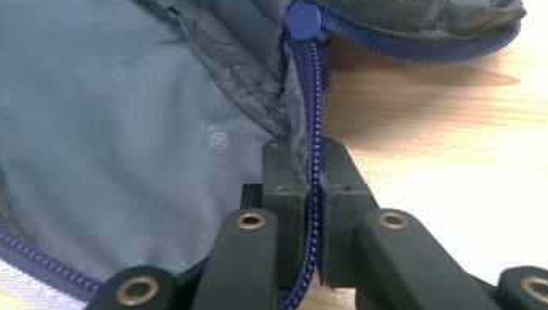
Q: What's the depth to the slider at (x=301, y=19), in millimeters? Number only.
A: 92
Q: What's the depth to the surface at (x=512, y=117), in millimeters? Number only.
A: 129
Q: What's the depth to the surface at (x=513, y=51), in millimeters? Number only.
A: 142
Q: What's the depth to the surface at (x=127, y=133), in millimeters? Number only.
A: 123
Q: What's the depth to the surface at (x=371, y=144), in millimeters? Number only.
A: 128
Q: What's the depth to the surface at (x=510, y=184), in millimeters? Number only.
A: 118
